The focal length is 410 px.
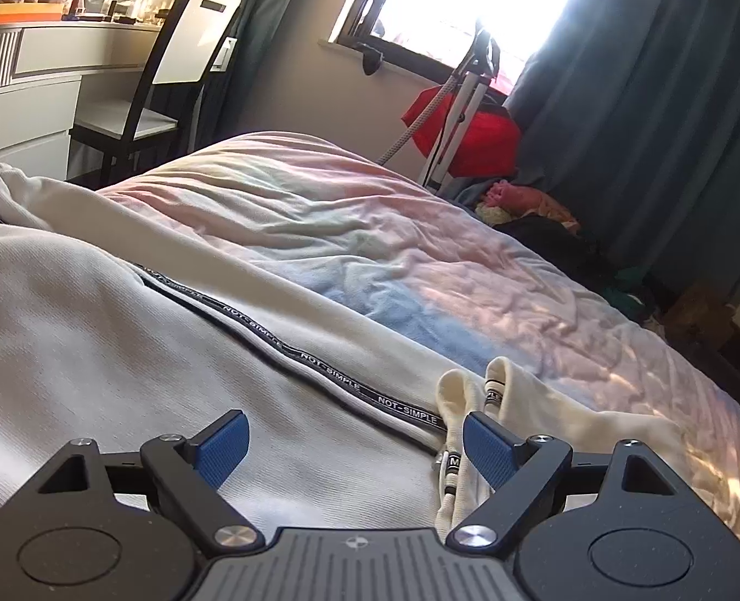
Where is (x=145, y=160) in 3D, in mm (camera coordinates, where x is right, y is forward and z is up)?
(-978, 1528, 626)

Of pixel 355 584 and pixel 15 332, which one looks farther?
pixel 15 332

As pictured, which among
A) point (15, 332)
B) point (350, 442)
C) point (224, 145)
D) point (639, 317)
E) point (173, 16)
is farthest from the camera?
point (639, 317)

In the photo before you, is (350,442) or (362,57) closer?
(350,442)

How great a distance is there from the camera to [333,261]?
40.4 cm

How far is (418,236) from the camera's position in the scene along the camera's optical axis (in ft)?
1.83

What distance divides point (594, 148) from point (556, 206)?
34.2 cm

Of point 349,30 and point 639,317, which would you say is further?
point 349,30

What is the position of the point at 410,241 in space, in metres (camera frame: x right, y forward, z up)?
(0.053, 0.533, 0.077)

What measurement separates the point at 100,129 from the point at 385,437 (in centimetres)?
135.0

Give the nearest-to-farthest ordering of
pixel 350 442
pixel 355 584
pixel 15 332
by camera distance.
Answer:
1. pixel 355 584
2. pixel 15 332
3. pixel 350 442

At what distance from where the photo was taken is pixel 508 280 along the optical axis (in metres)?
0.60

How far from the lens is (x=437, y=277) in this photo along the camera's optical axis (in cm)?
49.7

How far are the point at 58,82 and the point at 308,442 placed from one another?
112.6 centimetres

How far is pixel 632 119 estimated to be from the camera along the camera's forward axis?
132.5cm

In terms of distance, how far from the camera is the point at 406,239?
1.741 ft

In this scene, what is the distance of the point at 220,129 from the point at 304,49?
0.54 meters

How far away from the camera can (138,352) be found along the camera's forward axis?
169mm

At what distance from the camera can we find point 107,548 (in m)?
0.05

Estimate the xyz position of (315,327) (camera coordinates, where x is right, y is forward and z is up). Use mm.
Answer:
(-38, 282, -18)

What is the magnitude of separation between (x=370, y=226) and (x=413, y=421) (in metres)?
0.31

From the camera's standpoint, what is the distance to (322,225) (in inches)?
17.74

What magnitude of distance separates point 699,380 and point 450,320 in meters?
0.66
